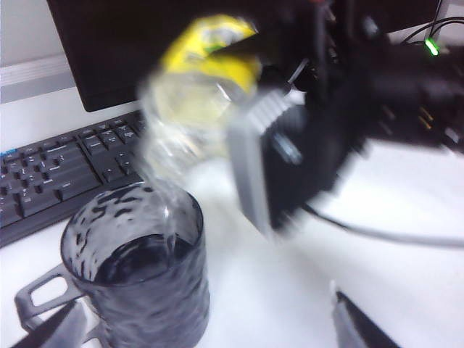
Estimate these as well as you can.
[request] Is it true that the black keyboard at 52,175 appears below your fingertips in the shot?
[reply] no
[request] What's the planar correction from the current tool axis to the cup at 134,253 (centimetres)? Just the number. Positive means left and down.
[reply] (7, 8)
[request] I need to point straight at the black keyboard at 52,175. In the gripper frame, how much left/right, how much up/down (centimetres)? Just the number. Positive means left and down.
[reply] (18, 8)
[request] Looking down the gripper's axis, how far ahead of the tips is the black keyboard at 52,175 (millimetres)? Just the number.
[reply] 226
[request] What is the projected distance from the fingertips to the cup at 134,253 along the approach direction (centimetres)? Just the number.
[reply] 11
